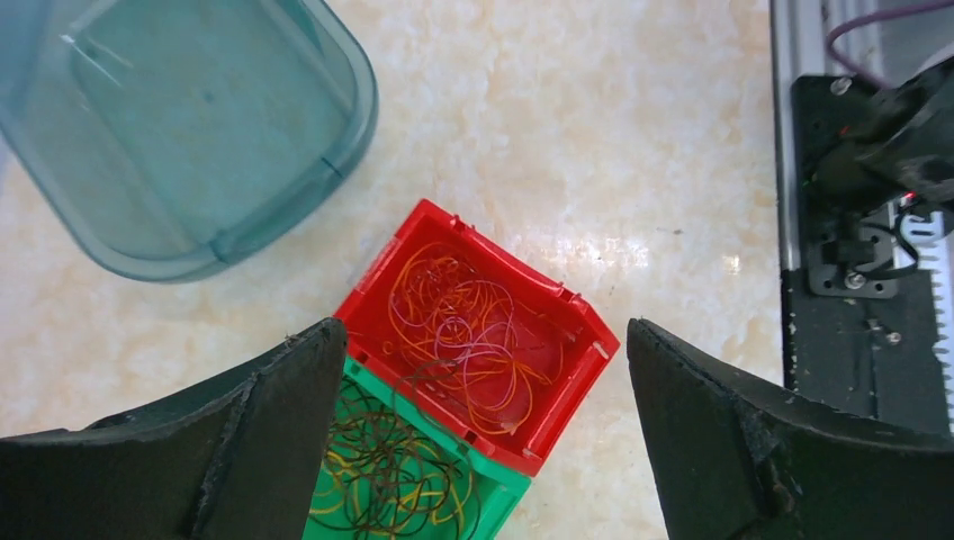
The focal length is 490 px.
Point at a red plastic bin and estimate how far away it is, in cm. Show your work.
Location: (570, 343)
Edge pixels: (369, 270), (578, 405)
Size in pixels = √((578 - 369)² + (405 - 270)²) = 249 px
True size ≈ 18.0 cm
Distance from the camera = focal length · true size / size in pixels = 490 · 18.0 / 249 = 35.4 cm
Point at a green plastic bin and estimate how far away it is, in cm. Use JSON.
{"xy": [502, 484], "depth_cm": 33.4}
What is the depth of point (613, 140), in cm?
43.3
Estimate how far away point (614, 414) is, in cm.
38.9
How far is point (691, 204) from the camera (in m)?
0.419
